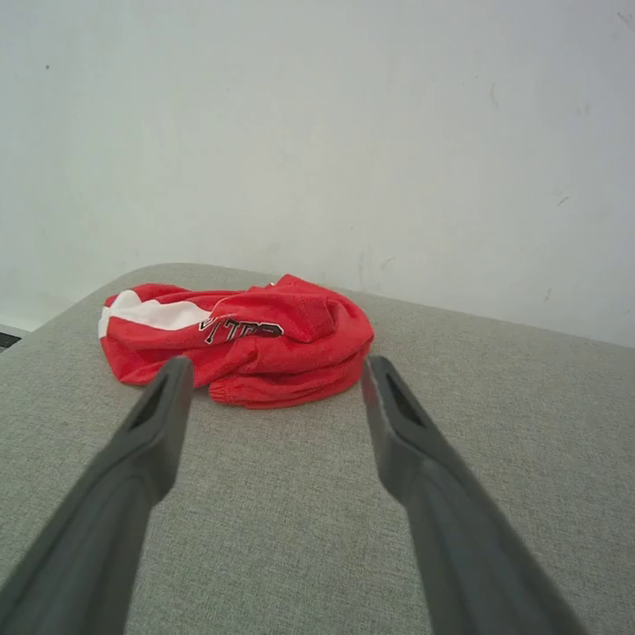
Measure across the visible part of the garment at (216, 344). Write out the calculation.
Physical span ≈ 20.9 cm
Edge pixels: (104, 352), (373, 335)
Apparent span = √((373 - 104)² + (352 - 335)²) = 270 px
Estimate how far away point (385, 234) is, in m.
0.636
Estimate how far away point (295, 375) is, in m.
0.311
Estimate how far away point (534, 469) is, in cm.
27.7
